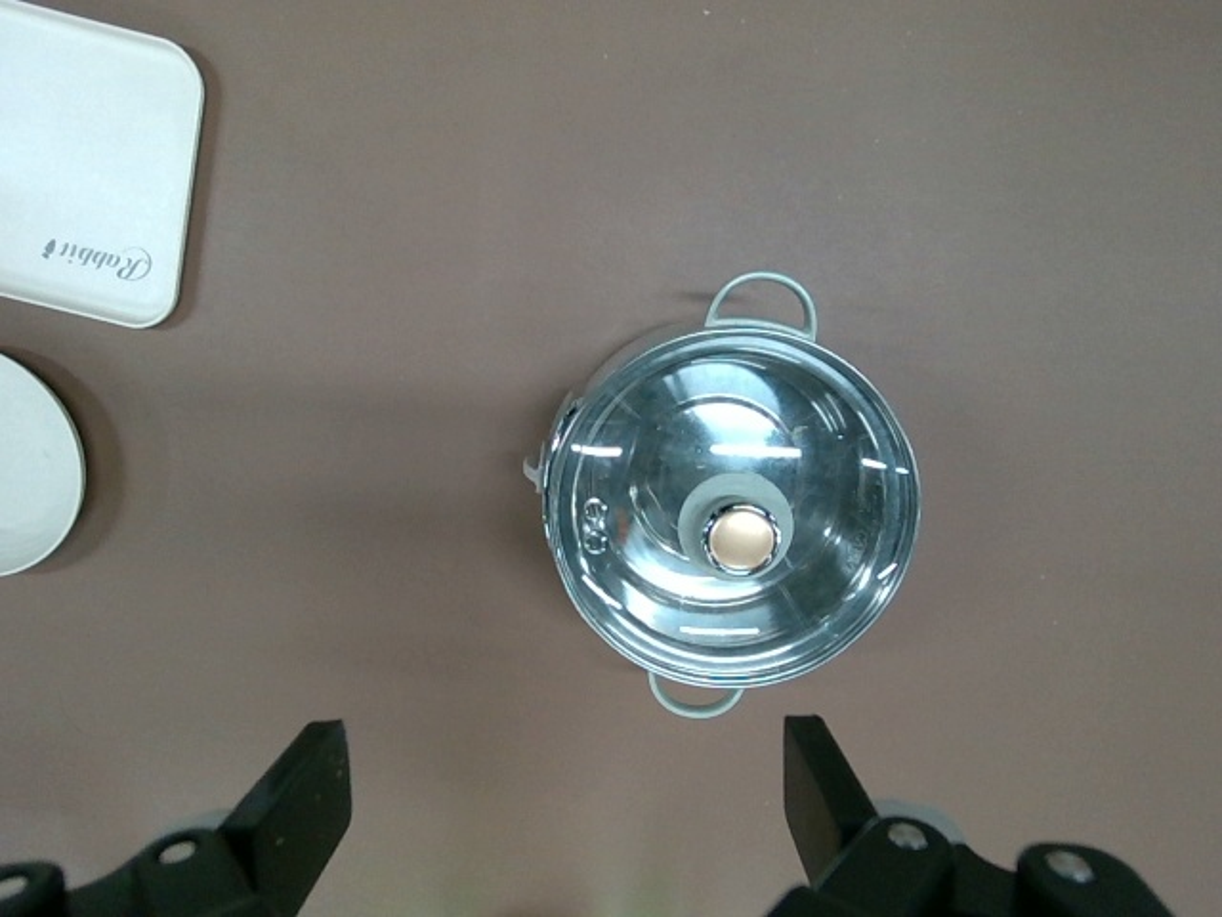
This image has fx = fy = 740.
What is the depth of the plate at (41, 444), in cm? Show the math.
Actual size ~ 14.8 cm
Edges: (42, 384), (42, 560)
Size in pixels = 560 - 384 = 176 px
Distance = focal length * actual size / size in pixels = 740 * 14.8 / 176 = 62.2 cm
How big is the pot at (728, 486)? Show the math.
Actual size ~ 25.0 cm
Edges: (626, 348), (832, 656)
Size in pixels = sqrt((832 - 626)**2 + (656 - 348)**2) = 371 px
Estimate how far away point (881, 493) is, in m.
0.51
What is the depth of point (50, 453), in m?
0.61
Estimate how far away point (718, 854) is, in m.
0.68
